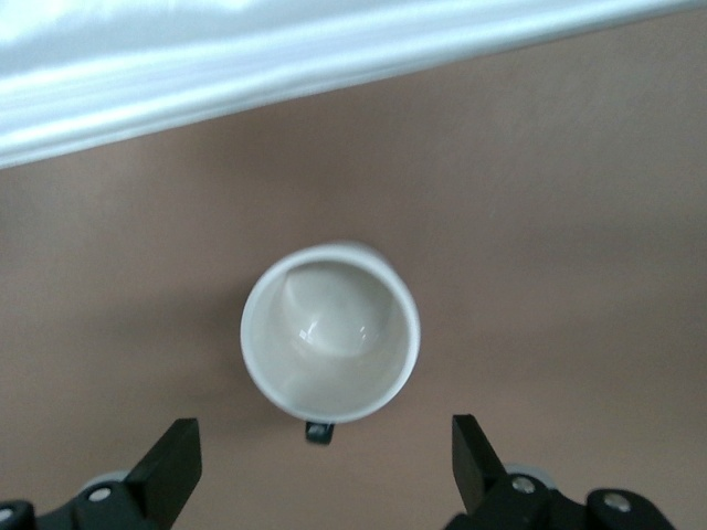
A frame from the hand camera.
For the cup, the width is 9.8 cm.
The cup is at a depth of 30.1 cm.
